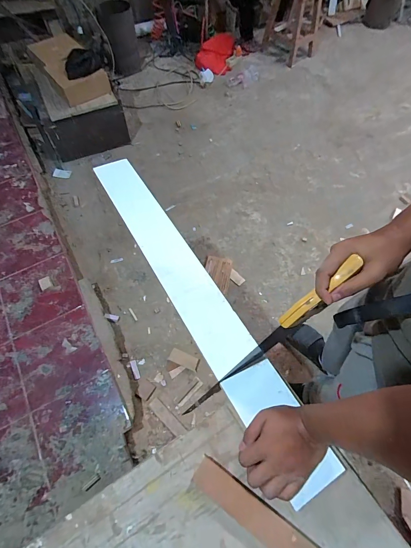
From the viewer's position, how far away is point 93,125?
1.67 meters

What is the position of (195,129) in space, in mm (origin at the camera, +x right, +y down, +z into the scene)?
(-69, -983, 1920)

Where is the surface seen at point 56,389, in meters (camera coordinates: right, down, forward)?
(-0.554, 0.430, 1.052)

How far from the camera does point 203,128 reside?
1.91 metres

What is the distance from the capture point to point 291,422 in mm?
423

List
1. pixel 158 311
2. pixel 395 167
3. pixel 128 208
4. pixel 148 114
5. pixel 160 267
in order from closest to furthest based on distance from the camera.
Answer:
pixel 160 267 → pixel 128 208 → pixel 158 311 → pixel 395 167 → pixel 148 114

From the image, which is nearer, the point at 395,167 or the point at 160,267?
the point at 160,267

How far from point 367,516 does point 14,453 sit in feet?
3.50

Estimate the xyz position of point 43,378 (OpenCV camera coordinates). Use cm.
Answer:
(-61.4, 39.7, 107.1)

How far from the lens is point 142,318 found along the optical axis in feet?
4.25

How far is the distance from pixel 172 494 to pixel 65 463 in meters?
0.73

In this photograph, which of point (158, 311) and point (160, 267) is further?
point (158, 311)

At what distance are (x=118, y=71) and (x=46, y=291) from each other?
72.55 inches

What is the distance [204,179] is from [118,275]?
29.46 inches

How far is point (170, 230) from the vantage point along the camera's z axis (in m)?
0.67

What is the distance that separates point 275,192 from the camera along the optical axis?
1.65m

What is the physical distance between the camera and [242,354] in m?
0.51

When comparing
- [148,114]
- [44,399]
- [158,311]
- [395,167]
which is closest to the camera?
[44,399]

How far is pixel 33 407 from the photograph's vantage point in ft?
3.38

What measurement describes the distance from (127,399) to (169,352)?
0.24 metres

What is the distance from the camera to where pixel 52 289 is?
4.075ft

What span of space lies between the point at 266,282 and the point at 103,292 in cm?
78.7

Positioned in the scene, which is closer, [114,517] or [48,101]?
[114,517]
